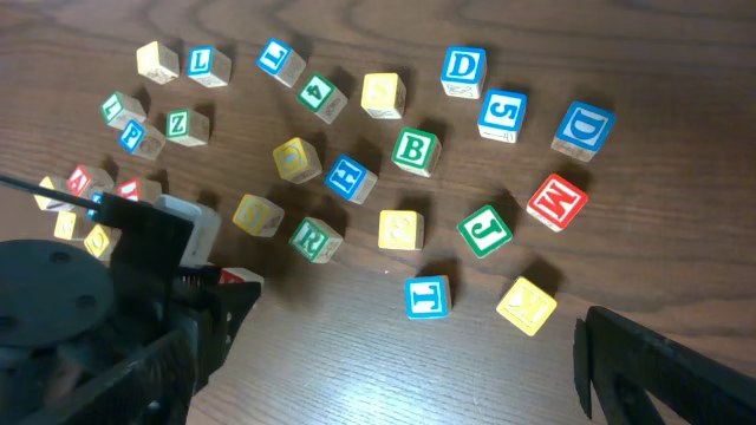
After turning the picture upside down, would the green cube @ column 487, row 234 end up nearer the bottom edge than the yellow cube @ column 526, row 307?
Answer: yes
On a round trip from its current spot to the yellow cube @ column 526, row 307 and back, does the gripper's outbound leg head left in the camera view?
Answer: no
